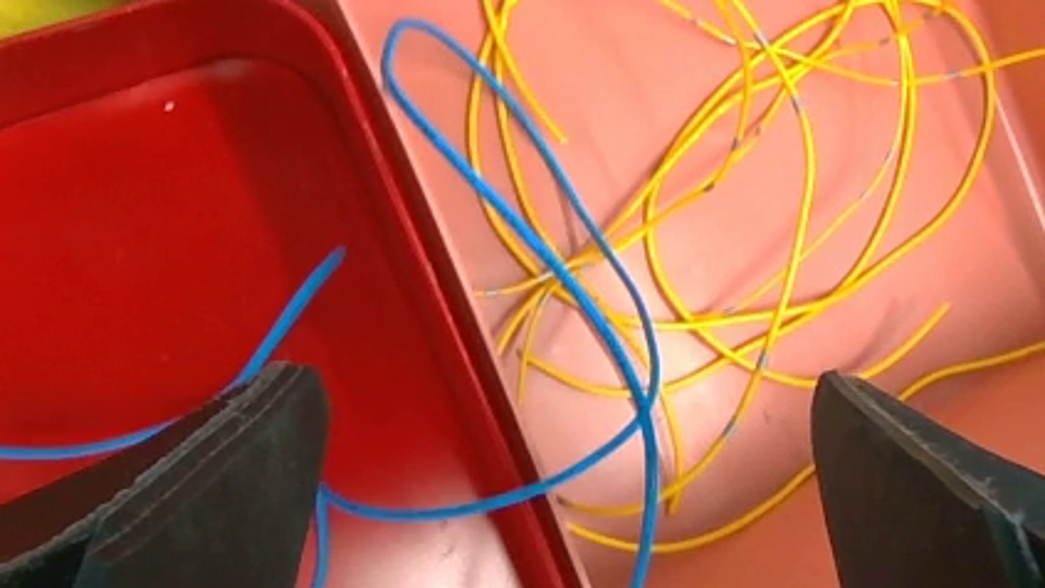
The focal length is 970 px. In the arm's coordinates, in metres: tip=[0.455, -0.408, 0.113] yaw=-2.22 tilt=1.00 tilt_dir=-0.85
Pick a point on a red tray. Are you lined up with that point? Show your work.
Red tray: at (55, 228)
Going straight down, the gripper lands at: (521, 386)
Error right in the picture ≈ -0.090 m
Error up in the picture ≈ 0.034 m
Picture right, in the arm's axes = (cos(yaw), sin(yaw)) = (cos(-2.22), sin(-2.22)) = (-0.605, -0.797)
Picture up, in the arm's axes = (-sin(yaw), cos(yaw)) = (0.797, -0.605)
Move = error right × picture right + error up × picture up = -0.090 × (-0.605, -0.797) + 0.034 × (0.797, -0.605) = (0.082, 0.051) m
New position = tip + move = (0.455, -0.408) + (0.082, 0.051) = (0.537, -0.357) m
Distance to move = √(0.082² + 0.051²) = 0.097 m
Lined up (within 0.02 m)? 0.097 ≥ 0.02, so no
